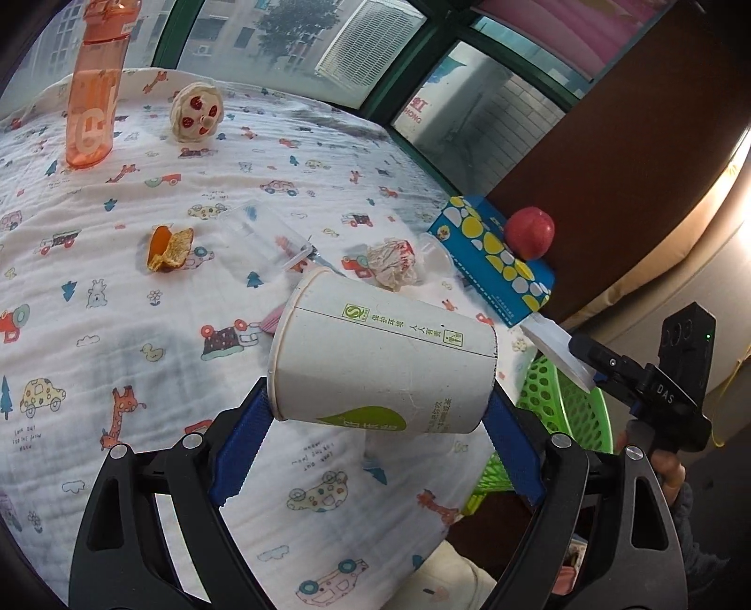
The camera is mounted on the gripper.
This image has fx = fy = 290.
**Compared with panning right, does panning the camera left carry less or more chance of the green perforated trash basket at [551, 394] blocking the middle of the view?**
Less

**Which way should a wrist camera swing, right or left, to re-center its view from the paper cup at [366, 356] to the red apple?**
Right

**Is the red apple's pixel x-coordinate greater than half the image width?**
Yes

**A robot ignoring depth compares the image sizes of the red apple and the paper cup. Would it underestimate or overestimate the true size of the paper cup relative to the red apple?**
Overestimate

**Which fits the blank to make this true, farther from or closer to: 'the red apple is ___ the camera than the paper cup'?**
Farther from

